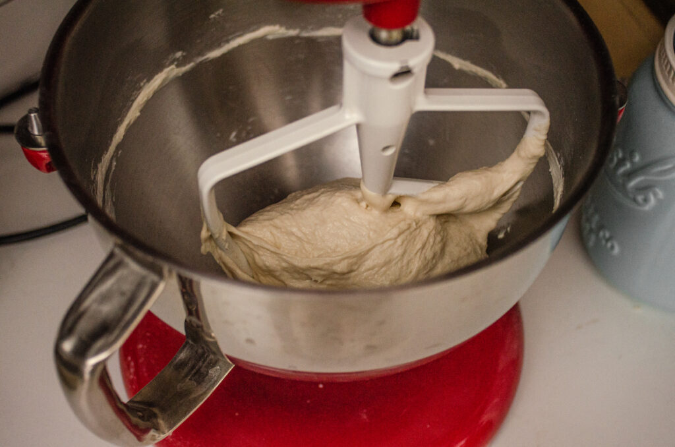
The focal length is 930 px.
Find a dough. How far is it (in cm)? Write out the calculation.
Location: (374, 234)
Edges: (204, 253), (515, 199)
Apparent size = sqrt((515 - 204)^2 + (253 - 199)^2) = 316 px
Actual size: about 13.0 cm
Distance from the camera = focal length * actual size / apparent size = 930 * 13.0 / 316 = 38.3 cm
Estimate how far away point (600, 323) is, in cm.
42.2
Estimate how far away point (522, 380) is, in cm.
40.4
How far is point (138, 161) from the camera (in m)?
0.38
